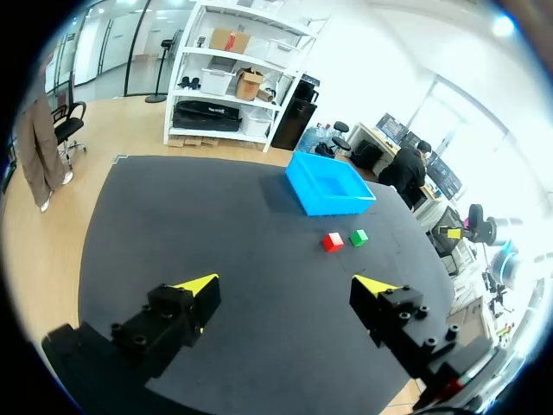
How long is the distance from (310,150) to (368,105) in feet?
4.19

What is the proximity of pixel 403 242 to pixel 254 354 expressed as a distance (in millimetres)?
598

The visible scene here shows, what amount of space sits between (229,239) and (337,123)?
2.43 metres

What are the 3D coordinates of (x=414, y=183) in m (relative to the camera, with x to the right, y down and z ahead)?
(1.527, -0.328, 1.733)

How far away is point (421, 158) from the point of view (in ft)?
5.27

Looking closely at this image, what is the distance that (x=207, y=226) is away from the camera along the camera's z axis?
0.946 ft

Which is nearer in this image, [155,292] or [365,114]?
[155,292]

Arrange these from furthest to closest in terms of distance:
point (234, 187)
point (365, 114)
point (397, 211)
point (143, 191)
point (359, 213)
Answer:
point (365, 114)
point (397, 211)
point (359, 213)
point (234, 187)
point (143, 191)

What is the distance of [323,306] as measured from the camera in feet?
0.93

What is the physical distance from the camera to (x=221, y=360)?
166 mm

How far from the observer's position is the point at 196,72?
3.810 feet

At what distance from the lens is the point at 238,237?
30.5 cm

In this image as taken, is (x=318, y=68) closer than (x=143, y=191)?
No

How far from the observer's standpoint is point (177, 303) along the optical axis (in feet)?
0.20

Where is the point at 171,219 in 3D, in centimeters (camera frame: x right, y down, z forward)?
(-18.8, 1.3, 26.1)

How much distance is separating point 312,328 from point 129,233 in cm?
33.0

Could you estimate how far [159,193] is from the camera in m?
0.28

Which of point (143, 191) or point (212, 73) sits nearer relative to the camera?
point (143, 191)

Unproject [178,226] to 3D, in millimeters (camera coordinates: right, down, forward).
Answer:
(-173, 25, 259)

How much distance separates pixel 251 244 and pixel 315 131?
7.059 ft

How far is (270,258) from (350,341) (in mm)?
214

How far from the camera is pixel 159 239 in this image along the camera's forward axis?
22.9 cm

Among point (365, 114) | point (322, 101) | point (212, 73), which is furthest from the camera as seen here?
point (365, 114)
